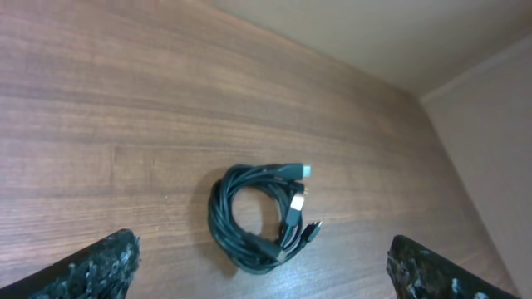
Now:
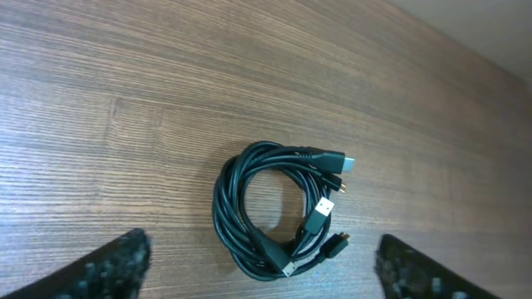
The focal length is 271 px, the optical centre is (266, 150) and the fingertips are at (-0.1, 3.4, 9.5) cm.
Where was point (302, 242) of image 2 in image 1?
[286, 235]
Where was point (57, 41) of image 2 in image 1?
[58, 107]
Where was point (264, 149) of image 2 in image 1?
[241, 171]
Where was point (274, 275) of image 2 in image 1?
[270, 265]
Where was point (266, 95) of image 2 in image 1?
[232, 130]
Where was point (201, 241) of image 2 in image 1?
[204, 254]
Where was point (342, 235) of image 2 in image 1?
[314, 224]
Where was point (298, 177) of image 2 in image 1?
[270, 189]
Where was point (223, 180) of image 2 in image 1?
[214, 199]
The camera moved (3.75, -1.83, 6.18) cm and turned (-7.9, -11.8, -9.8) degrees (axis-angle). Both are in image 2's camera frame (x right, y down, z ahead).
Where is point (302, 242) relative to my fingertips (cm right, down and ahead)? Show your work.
In image 1: (286, 235)
Lens distortion: small
Without the rotation = (286, 235) rotated by (7.9, 11.8, 9.8) degrees = (330, 204)
Parallax in y = 204 - 242 = -38 px
Pixels from centre = 204 - 150 = 54 px
Depth = (focal length * move down - pixels from centre * move ahead) / parallax = (271 * (-1.83) - 54 * 6.18) / (-38) = (-495.93 - 333.72) / (-38) = -829.65 / (-38) = 21.8 cm
Right of the camera = (x - centre x) * depth / focal length = (302 - 266) * 21.8 / 271 = 2.9 cm
Down from the camera = (y - centre y) * depth / focal length = (242 - 150) * 21.8 / 271 = 7.4 cm
From the fingertips = (right, down, depth) - fingertips = (2.9, 7.4, 21.8) - (-0.1, 3.4, 9.5) = (3.0, 4.0, 12.3) cm
Between the fingers? no
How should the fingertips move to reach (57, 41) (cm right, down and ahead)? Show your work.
In image 1: (58, 107)
Lens distortion: small
Without the rotation = (58, 107) rotated by (7.9, 11.8, 9.8) degrees = (142, 47)
Parallax in x = 142 - 57 = 85 px
Pixels from centre = 142 - 266 = -124 px
Depth = (focal length * move right - pixels from centre * move ahead) / parallax = (271 * 3.75 - (-124) * 6.18) / 85 = (1016.25 - (-766.32)) / 85 = 1782.57 / 85 = 21.0 cm
Right of the camera ~ -16.4 cm
Down from the camera ~ -8.6 cm
From the fingertips = (right, down, depth) - fingertips = (-16.4, -8.6, 21.0) - (-0.1, 3.4, 9.5) = (-16.3, -12.0, 11.5) cm
Between the fingers? no
